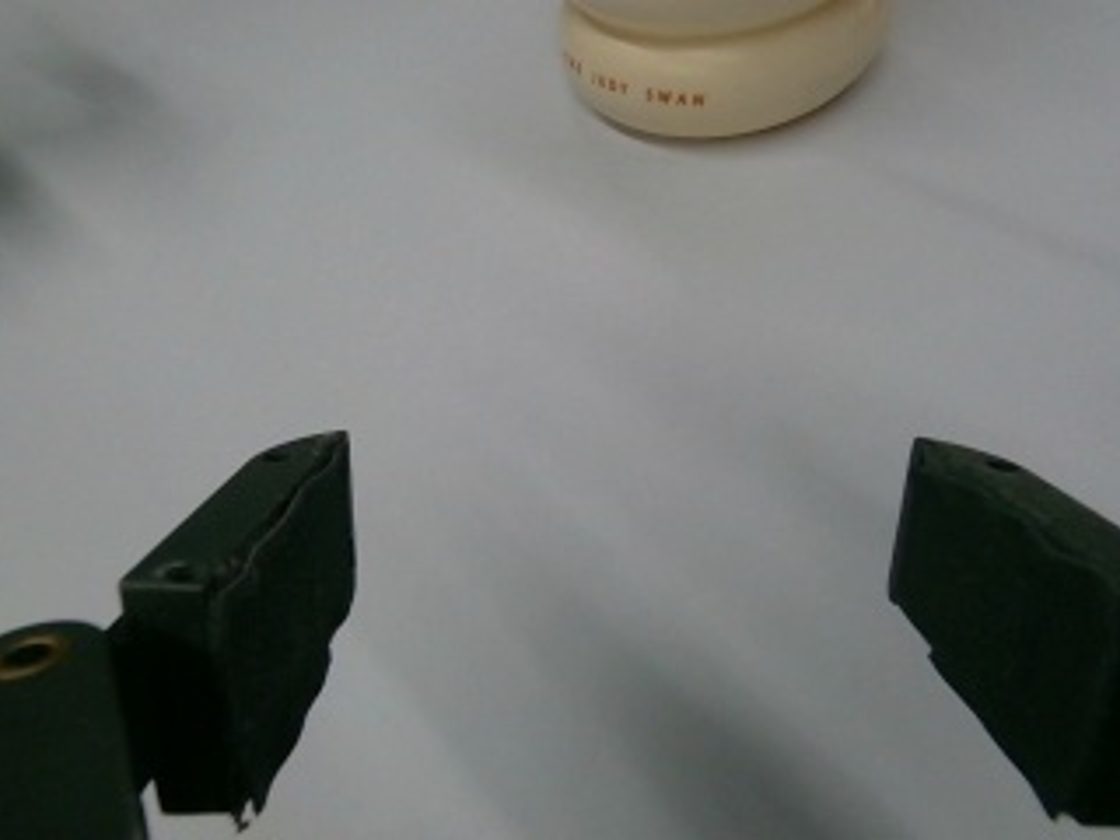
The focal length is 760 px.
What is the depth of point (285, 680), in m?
0.077
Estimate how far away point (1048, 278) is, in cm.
17.8
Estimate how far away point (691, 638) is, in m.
0.147
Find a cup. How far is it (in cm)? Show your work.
Pixel: (719, 78)
Opposite edges: (568, 70), (866, 70)
Size in pixels = 866 - 568 = 298 px
Physical size: about 8.7 cm
Distance from the camera = focal length * physical size / size in pixels = 760 * 8.7 / 298 = 22.2 cm
